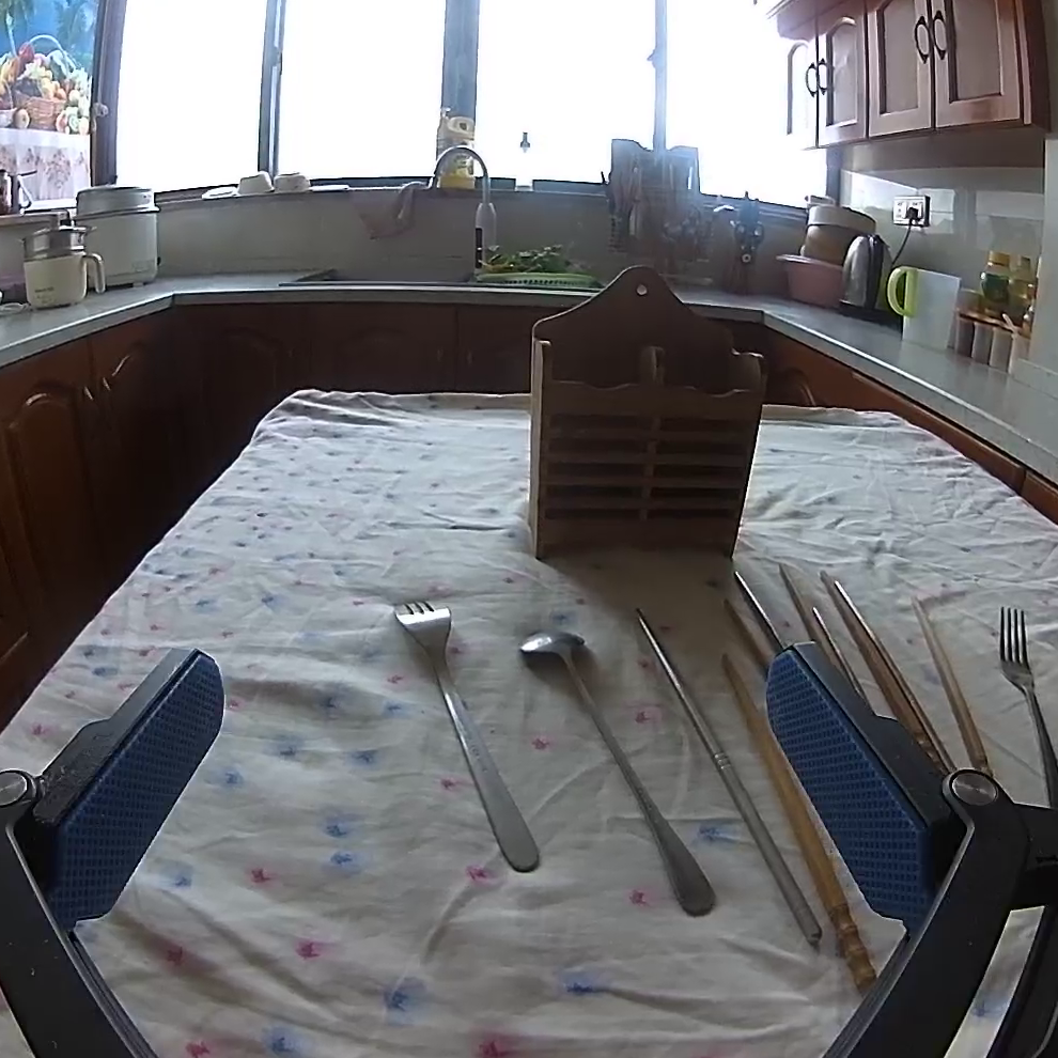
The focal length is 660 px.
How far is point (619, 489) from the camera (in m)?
0.414
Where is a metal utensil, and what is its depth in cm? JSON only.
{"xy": [430, 624], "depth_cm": 33.1}
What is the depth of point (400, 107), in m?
1.965
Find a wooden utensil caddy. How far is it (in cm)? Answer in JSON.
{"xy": [643, 407], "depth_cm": 39.3}
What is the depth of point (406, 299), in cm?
143.8
